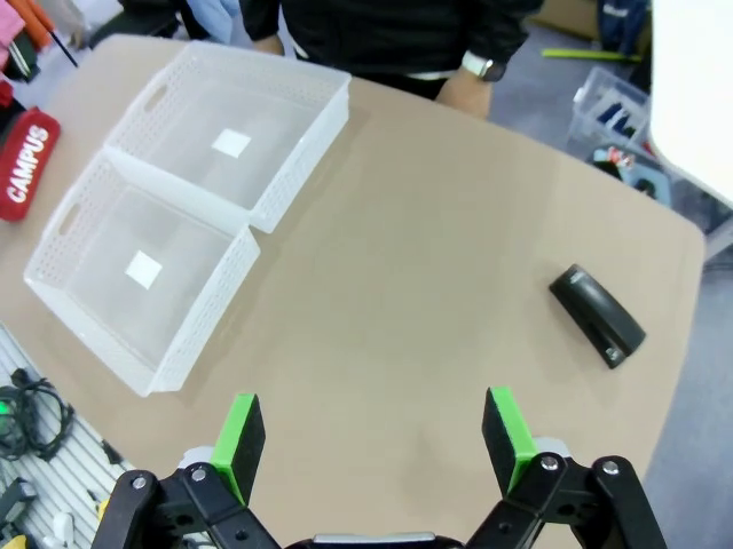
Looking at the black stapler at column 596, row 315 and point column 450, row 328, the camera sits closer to the black stapler at column 596, row 315.
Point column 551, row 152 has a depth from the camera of 483 mm.
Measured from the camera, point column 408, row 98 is 529 mm away.
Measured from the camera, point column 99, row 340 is 417 mm away.
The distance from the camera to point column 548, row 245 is 447 mm.
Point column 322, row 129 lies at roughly 463 mm from the camera.
